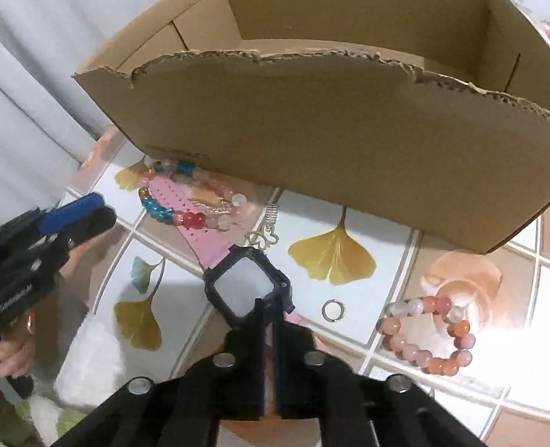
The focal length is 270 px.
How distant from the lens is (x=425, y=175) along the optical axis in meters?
0.109

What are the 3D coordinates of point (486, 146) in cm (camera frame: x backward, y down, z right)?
(-7.5, -2.9, 7.7)

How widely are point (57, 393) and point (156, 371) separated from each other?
0.499ft

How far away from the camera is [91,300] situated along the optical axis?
0.198 metres

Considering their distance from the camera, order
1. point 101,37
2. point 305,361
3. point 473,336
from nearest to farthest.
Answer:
point 305,361 → point 473,336 → point 101,37

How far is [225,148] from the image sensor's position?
6.64 inches

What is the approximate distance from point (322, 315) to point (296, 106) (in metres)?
0.111

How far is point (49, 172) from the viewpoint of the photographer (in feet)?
3.088

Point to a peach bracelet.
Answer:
(427,337)

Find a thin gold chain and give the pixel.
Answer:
[264,237]

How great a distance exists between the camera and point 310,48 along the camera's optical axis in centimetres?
24.4

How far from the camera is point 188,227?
19.6cm

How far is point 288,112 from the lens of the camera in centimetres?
11.3

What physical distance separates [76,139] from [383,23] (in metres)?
1.336

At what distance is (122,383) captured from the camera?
159 mm

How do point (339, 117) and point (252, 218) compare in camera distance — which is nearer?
point (339, 117)

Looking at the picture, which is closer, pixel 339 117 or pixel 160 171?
pixel 339 117

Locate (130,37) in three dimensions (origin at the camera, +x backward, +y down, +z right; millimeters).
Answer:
(-204, -195, -144)

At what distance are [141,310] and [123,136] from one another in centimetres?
21.6
